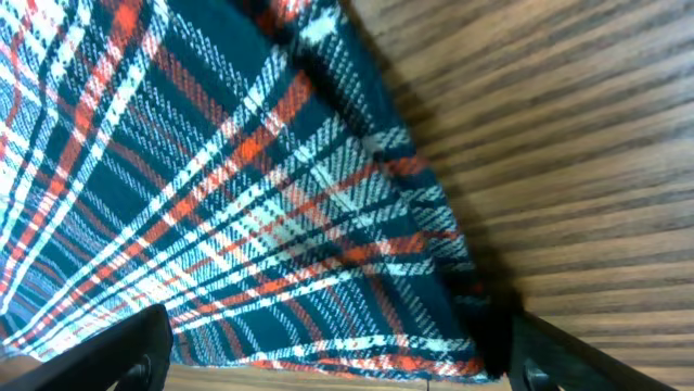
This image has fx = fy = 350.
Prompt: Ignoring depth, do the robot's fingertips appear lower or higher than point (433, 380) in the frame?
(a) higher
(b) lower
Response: a

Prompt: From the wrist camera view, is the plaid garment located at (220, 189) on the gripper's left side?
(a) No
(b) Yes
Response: b

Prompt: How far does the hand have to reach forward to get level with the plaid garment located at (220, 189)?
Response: 16 mm.

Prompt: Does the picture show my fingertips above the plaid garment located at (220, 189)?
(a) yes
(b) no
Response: b

